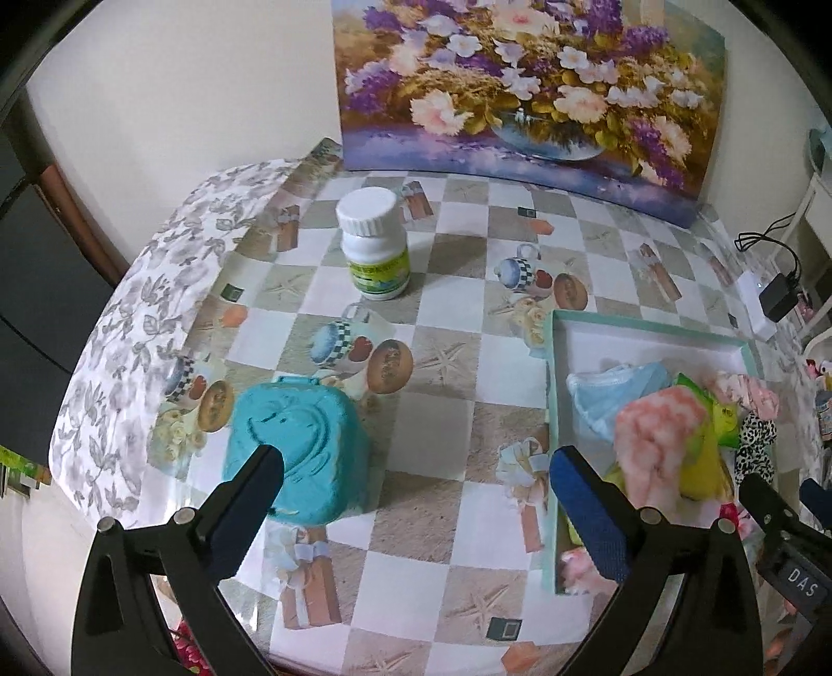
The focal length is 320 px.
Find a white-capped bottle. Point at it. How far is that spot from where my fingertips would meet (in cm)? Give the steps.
Where the fingertips would meet: at (413, 440), depth: about 13.1 cm
White-capped bottle: at (371, 244), depth: about 24.6 cm
Ahead = object depth - fingertip depth = 24.6 - 13.1 = 11.5 cm
Right of the fingertips: about -3.5 cm
Down from the fingertips: about -12.7 cm
Total distance = sqrt(ahead^2 + right^2 + down^2) = sqrt(11.5^2 + (-3.5)^2 + (-12.7)^2) = 17.5 cm
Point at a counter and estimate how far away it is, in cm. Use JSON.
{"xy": [441, 323], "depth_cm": 29.6}
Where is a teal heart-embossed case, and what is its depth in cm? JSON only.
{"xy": [297, 447], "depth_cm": 15.8}
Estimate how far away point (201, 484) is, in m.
0.229
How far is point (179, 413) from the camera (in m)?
0.255
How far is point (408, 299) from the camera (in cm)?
31.1
